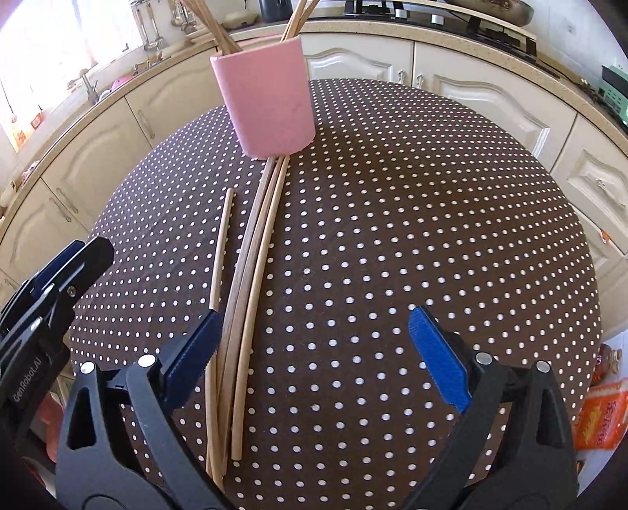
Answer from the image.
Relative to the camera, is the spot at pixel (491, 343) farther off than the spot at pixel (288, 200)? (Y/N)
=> N.
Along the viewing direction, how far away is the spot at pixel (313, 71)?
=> 61.5cm.
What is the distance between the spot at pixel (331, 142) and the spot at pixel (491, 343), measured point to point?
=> 21.9cm.
